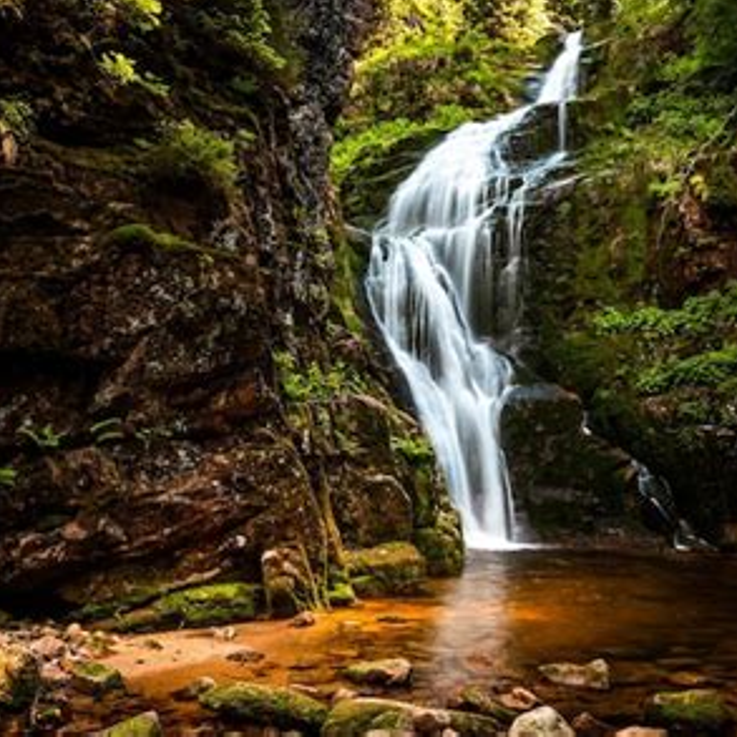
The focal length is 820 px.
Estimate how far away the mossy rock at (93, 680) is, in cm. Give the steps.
Edges: (69, 673), (124, 682)
Real size ~ 32.2 cm
Size in pixels = sqrt((124 - 69)**2 + (682 - 673)**2) = 56 px
Distance from the camera = focal length * real size / size in pixels = 820 * 32.2 / 56 = 471.5 cm
